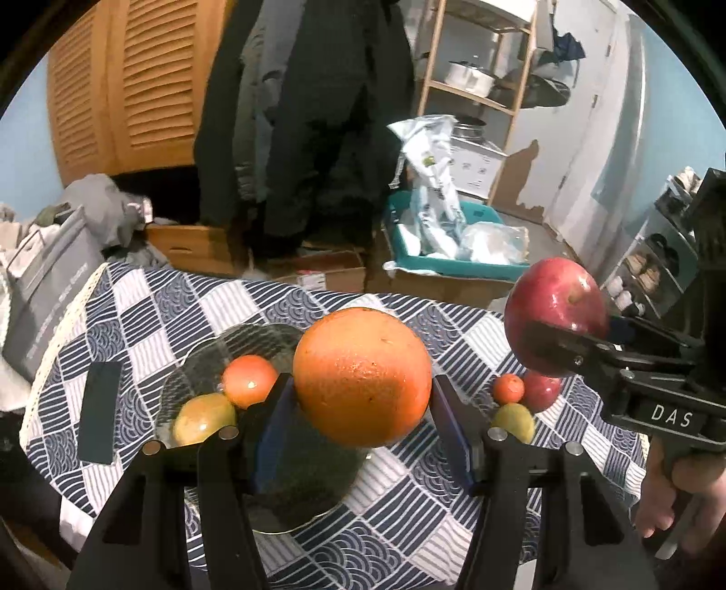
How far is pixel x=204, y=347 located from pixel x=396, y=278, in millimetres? 409 millimetres.
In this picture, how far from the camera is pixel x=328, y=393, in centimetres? 9.6 centimetres.
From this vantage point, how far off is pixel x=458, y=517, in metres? 0.234 metres.
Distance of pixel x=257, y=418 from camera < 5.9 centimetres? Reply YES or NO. NO.
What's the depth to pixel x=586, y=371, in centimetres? 9.1 centimetres.
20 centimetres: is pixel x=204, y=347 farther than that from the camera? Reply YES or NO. YES.
